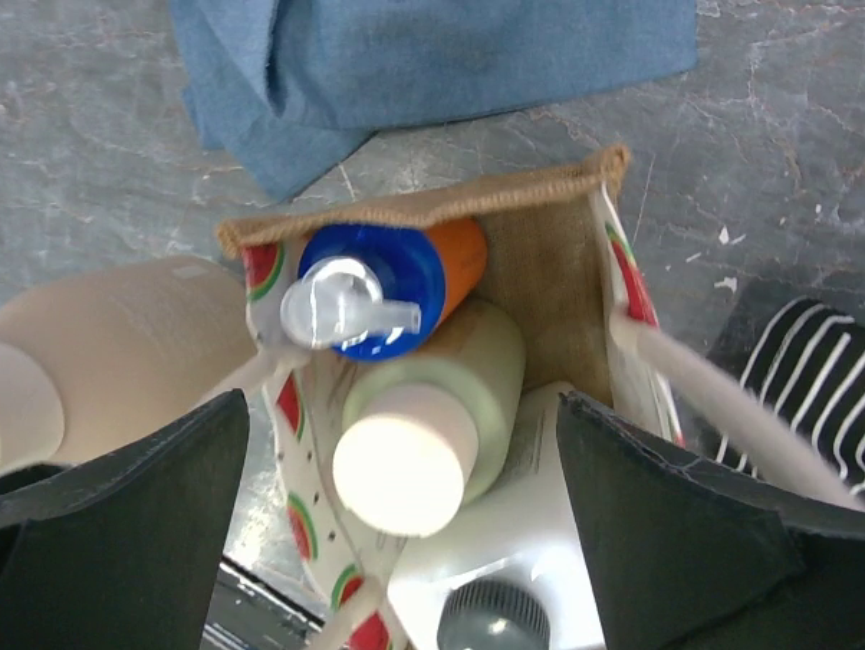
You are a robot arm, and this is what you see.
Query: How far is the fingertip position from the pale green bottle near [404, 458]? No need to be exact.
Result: 47 millimeters
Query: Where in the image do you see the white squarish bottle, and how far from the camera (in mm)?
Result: [522, 534], 188 millimeters
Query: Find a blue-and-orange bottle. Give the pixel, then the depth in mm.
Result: [407, 265], 192 millimeters
